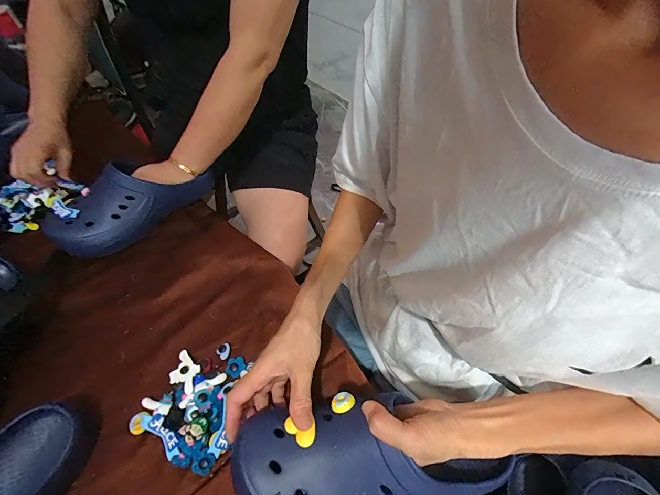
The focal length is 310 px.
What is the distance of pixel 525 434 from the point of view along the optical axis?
10.79 inches

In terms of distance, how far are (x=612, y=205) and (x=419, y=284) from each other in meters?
0.194

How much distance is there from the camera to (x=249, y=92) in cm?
52.3

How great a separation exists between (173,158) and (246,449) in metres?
0.472

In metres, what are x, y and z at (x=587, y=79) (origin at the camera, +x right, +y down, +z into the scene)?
(0.119, -0.078, 0.143)

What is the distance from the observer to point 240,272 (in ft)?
1.612

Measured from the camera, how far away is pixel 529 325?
22.1 centimetres

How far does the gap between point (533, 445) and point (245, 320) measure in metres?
0.355

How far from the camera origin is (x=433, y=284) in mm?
307

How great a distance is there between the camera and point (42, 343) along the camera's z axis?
15.99 inches

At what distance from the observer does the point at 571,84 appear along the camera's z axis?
148 mm

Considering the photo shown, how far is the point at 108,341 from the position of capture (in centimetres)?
43.1

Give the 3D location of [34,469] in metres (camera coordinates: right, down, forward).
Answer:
(-0.314, 0.236, 0.330)

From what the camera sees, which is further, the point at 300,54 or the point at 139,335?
the point at 300,54

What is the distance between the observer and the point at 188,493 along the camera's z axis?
1.114 ft

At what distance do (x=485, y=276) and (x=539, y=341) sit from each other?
0.188 feet

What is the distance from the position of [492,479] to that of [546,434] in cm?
7.8

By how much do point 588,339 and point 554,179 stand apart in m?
0.117

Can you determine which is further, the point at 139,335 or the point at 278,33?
the point at 278,33

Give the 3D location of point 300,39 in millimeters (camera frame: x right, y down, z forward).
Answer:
(-61, -438, 653)

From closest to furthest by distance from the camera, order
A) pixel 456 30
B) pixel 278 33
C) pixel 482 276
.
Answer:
pixel 456 30
pixel 482 276
pixel 278 33

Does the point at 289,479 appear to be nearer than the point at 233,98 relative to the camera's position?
Yes

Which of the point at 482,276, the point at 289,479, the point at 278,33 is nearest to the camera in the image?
the point at 482,276
